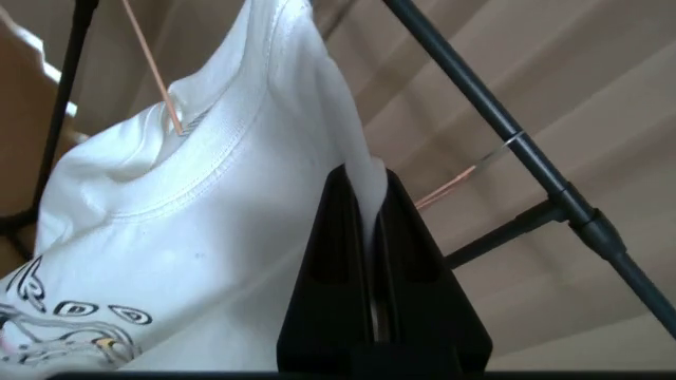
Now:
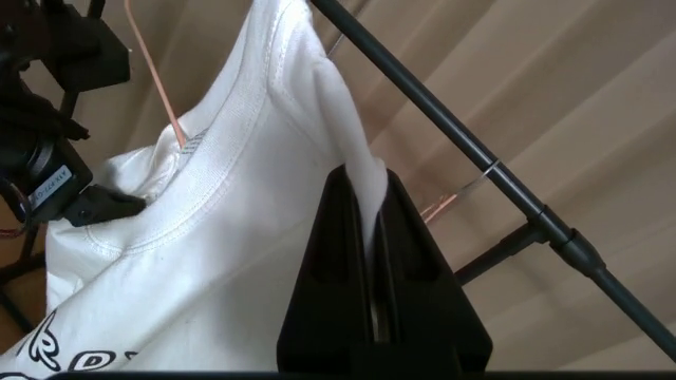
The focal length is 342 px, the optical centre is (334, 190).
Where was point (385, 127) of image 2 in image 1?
[402, 89]
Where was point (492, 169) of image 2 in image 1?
[515, 140]
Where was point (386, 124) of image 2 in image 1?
[403, 85]
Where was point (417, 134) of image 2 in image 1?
[436, 100]
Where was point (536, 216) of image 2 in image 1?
[557, 194]
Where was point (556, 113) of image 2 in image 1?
[591, 83]
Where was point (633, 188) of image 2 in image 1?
[666, 170]
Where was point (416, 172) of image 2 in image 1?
[432, 140]
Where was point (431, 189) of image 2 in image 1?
[446, 160]
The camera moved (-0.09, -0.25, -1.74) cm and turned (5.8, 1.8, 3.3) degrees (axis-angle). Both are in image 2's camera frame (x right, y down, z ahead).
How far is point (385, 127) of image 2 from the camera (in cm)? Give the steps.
In image 1: (402, 89)
Lens distortion: small
Corrected for the turn = (402, 89) rotated by (-5.8, -1.8, -3.3) degrees = (385, 123)
Shift in y = 123 - 127 = -4 px, too small to triangulate
Estimated depth: about 68.0 cm
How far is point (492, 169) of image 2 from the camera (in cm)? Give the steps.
In image 1: (515, 140)
Lens distortion: small
Corrected for the turn = (515, 140) rotated by (-5.8, -1.8, -3.3) degrees = (497, 166)
Shift in x = 497 - 492 = 5 px, too small to triangulate
Estimated depth: about 37.1 cm
